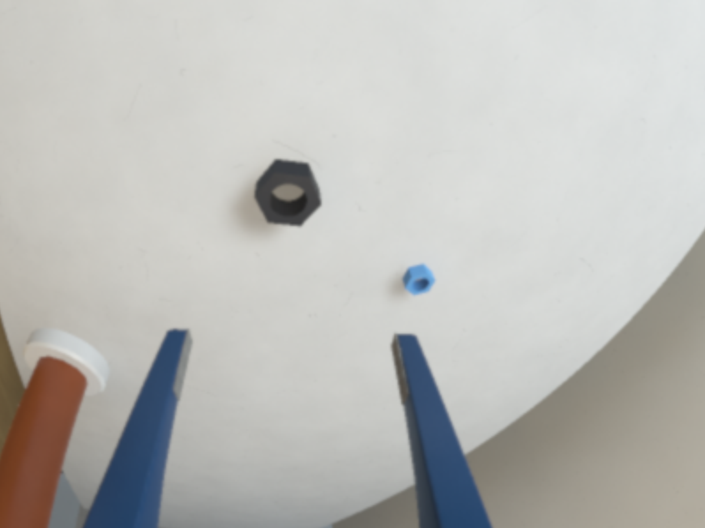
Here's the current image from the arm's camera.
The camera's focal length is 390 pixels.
What is the depth value of the nut located at <287, 207>? Tell me briefly. Somewhere near 21.8 cm.
How far off is point <559, 399> from whoever took this picture? Tell me briefly. Roughly 64.4 cm from the viewpoint.
What's the length of the vector from point <308, 477> to point <75, 154>? Tell me briefly. Straight line: 56.5 cm.
I want to know how far point <75, 154> is from the camera. Answer in a sentence. The depth is 18.0 cm.
Which is the far one, point <308, 477> or point <248, 226>? Answer in a sentence. Point <308, 477> is the more distant one.
For my depth test, please say which of point <280, 7> and point <704, 373> is the farther object. Answer in a sentence. Point <704, 373> is further.
